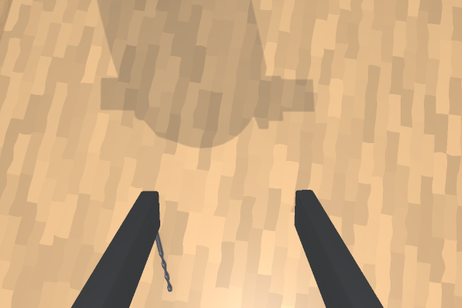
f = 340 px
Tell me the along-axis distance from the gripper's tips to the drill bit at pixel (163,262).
About 8.3 cm along the axis.

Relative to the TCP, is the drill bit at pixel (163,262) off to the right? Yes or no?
No

